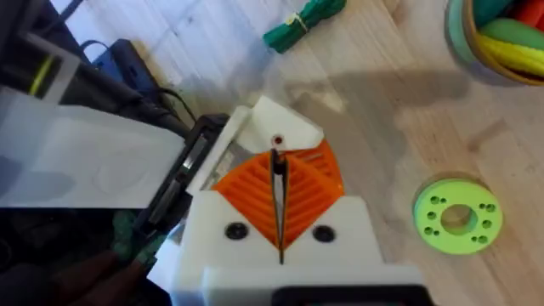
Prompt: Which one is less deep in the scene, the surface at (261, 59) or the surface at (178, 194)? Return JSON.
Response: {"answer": "surface at (178, 194)"}

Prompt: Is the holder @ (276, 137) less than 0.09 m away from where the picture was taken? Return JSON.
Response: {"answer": false}

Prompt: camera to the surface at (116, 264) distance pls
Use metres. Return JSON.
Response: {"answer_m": 1.338}

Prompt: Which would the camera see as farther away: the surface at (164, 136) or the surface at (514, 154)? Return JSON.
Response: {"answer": "surface at (514, 154)"}

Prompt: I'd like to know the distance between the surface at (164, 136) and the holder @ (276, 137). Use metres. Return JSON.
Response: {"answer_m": 0.076}

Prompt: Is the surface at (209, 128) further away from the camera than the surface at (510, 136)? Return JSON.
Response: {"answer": false}

